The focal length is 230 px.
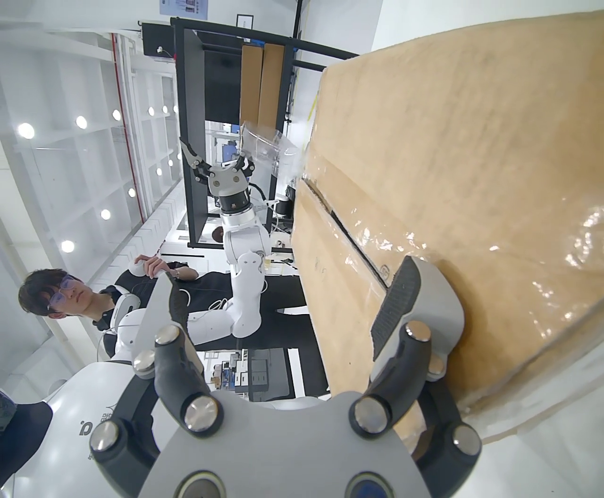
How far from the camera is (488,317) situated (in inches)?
2.79

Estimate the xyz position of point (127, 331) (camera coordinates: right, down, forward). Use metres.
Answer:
(-0.354, 0.167, 0.484)

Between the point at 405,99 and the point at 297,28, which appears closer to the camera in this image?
the point at 405,99

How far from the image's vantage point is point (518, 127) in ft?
0.20

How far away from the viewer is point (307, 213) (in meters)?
0.29

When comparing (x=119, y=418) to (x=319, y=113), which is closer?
(x=119, y=418)

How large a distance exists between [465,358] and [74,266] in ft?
17.05

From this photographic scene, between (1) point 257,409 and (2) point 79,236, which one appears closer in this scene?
(1) point 257,409

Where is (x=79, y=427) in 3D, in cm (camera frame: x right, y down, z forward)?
(-30.8, 25.1, 31.0)

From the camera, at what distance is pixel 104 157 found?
407.0 cm

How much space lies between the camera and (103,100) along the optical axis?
3820 mm

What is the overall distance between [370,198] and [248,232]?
0.37 meters

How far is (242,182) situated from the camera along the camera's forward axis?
445 mm

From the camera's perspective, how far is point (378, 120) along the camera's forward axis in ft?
0.45

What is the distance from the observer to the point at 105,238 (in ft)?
14.20

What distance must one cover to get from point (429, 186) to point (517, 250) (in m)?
0.04

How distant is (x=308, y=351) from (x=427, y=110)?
117.2 centimetres
